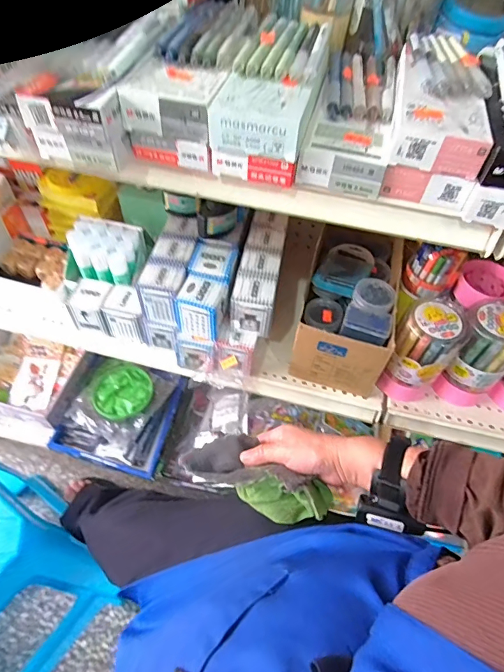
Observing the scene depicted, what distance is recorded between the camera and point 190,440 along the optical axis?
0.975 meters

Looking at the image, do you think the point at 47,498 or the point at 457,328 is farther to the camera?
the point at 47,498

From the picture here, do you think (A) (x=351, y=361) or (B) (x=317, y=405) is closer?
(A) (x=351, y=361)

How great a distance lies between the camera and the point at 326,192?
35.7 centimetres

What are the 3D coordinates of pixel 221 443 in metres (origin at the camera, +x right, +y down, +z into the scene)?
(-0.037, 0.127, 0.493)

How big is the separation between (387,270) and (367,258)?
40 millimetres

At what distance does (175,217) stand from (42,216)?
0.972 ft

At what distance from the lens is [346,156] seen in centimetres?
33.1

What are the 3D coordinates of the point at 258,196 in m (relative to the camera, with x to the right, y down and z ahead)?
(0.006, -0.128, 0.383)

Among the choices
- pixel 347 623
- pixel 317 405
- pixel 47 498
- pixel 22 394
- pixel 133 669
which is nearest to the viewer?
pixel 347 623

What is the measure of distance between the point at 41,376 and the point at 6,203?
0.482m

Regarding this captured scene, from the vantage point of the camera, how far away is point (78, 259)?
0.622m

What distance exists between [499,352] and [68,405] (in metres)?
0.911

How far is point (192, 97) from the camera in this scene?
32.3 centimetres

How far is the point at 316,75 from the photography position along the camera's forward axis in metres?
0.347

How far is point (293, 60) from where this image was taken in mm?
354

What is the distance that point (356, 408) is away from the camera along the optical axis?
612 mm

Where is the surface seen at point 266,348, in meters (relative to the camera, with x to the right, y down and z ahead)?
(0.023, 0.019, 0.647)

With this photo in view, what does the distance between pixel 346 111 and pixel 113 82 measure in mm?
198

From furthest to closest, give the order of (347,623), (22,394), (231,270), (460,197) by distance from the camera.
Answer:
(22,394), (231,270), (460,197), (347,623)

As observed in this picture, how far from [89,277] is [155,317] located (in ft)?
0.474

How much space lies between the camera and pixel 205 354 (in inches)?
22.83

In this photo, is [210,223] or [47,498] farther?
[47,498]
